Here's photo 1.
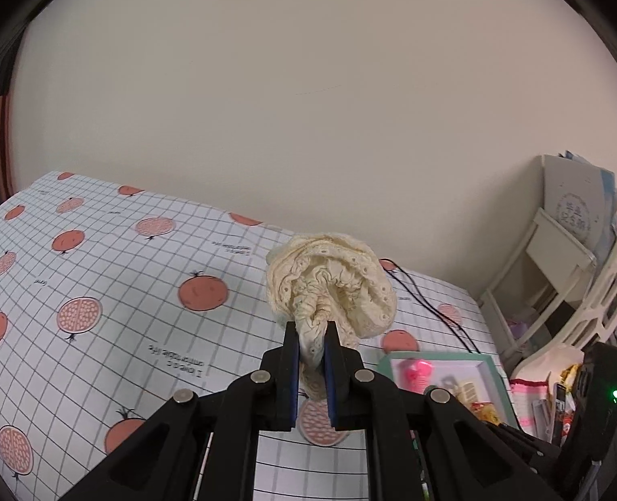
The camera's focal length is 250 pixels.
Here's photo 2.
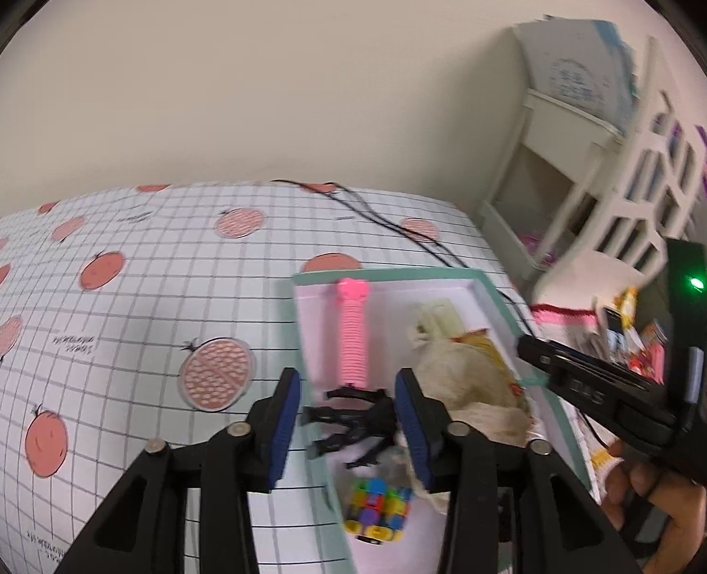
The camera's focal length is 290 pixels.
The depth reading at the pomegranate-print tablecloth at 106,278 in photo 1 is twenty-six centimetres.
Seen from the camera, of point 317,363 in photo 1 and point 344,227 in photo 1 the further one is point 344,227 in photo 1.
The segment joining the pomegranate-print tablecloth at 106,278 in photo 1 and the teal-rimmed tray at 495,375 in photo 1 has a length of sixty-two centimetres.
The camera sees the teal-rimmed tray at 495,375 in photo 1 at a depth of twenty-nine centimetres.
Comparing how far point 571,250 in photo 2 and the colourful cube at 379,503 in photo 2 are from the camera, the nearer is the colourful cube at 379,503 in photo 2.
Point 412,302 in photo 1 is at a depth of forty-two centimetres.
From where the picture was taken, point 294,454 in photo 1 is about eighteen centimetres away.
